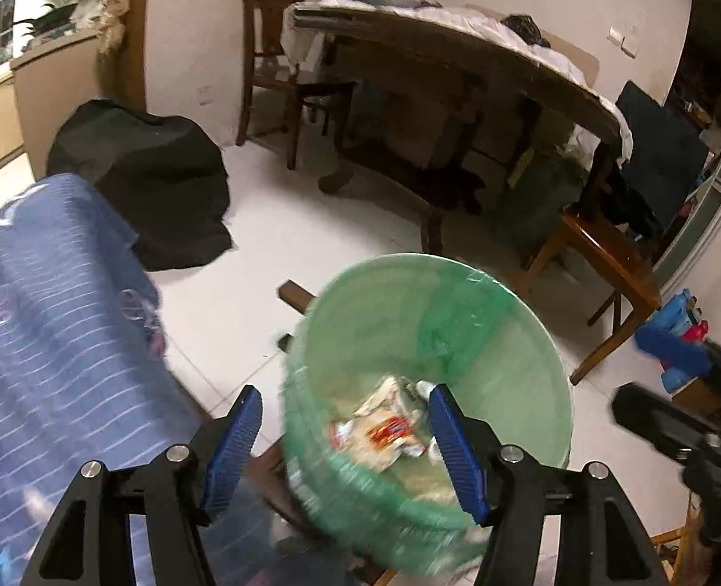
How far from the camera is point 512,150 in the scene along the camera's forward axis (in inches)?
57.44

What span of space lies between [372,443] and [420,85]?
2.637ft

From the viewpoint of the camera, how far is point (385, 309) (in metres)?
0.342

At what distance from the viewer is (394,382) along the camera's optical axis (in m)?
0.375

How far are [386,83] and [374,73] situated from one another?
5.0 cm

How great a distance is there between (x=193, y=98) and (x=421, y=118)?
3.400 ft

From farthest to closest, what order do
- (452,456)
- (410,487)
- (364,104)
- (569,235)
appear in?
(364,104), (569,235), (410,487), (452,456)

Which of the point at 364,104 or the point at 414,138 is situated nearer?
the point at 414,138

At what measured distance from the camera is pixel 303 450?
0.184 m

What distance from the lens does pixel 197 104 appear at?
117.8 centimetres

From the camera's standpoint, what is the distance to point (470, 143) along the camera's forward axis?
1.126m

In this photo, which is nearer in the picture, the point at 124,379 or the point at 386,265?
the point at 124,379

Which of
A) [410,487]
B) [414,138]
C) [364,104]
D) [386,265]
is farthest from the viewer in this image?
[364,104]

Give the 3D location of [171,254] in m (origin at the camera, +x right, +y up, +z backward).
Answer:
(-0.570, 0.125, -0.841)

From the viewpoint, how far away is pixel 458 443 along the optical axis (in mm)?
84

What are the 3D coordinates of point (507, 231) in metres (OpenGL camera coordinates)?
(0.685, 0.289, -1.357)

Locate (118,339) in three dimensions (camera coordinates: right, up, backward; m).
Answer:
(-0.158, -0.029, -0.163)

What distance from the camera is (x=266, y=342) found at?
0.784 meters

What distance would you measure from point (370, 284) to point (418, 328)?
96 mm

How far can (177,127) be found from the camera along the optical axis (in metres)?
0.955

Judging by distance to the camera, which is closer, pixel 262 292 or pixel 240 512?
pixel 240 512

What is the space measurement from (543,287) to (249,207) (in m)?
1.236

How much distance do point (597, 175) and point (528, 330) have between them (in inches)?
40.57
